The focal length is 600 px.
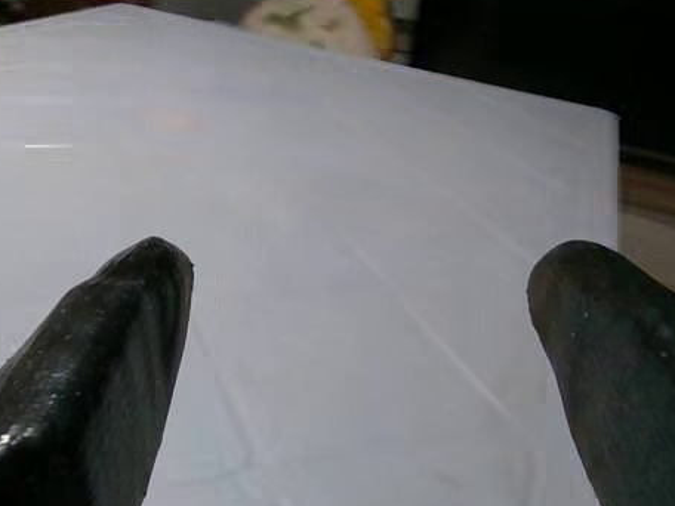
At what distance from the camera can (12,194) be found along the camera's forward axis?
394 mm

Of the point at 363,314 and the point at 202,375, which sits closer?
the point at 202,375

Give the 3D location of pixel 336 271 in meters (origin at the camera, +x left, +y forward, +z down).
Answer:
(0.001, 0.363, 0.011)

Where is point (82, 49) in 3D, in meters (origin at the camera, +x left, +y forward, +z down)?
(0.337, 0.769, -0.269)

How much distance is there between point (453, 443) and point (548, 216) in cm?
25.7

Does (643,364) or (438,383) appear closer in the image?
(643,364)

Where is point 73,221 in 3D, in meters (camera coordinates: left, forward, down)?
(0.169, 0.376, -0.020)

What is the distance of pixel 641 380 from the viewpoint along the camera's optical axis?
73 mm

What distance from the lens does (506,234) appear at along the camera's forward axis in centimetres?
43.2

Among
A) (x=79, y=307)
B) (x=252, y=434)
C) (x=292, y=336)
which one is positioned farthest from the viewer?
(x=292, y=336)

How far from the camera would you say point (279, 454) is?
0.793 feet

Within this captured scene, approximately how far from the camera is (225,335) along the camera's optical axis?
0.30m

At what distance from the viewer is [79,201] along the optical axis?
0.40m

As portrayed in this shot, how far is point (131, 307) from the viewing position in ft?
0.24

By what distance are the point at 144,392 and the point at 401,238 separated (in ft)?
1.11

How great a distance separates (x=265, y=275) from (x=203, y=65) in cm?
51.6

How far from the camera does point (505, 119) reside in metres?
0.79

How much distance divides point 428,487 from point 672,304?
0.18 metres

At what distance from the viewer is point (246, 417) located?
25.6 centimetres

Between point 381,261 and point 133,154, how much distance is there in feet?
0.74

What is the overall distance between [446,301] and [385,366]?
0.07m

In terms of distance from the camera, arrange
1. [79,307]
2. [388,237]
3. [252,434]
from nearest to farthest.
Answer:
[79,307] < [252,434] < [388,237]

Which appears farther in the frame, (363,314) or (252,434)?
(363,314)
